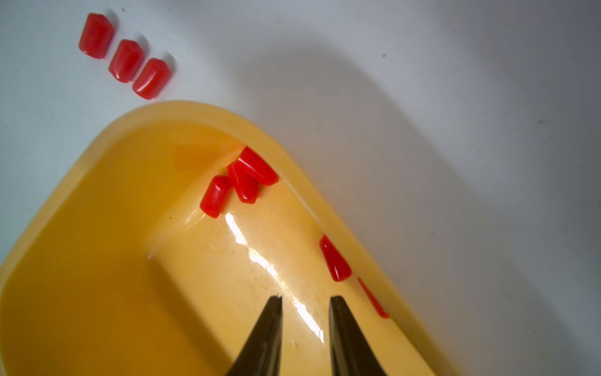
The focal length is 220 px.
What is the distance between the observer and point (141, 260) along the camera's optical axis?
138mm

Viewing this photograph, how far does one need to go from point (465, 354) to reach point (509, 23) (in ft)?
0.52

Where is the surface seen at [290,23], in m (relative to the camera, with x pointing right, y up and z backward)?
(-0.006, 0.082, -0.115)

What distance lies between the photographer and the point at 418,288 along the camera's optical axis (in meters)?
0.12

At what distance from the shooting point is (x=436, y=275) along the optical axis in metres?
0.12

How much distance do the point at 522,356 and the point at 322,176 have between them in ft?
0.45

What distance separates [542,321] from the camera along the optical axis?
0.11 metres

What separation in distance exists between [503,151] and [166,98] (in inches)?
7.42

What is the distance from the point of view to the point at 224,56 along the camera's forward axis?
0.12 metres

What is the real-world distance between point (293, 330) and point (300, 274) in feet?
0.12

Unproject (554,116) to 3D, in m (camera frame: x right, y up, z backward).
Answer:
(0.117, 0.031, -0.099)

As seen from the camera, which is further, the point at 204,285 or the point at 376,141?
the point at 204,285

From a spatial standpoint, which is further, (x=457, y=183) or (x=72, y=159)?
(x=72, y=159)

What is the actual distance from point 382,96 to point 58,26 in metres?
0.21

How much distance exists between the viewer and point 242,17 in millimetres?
119

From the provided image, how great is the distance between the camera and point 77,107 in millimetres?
148

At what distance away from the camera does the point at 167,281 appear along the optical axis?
5.70 inches

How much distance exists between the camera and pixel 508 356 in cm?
11.6

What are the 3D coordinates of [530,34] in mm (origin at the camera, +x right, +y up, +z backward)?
(104, 65, -97)

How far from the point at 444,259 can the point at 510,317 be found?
0.141ft
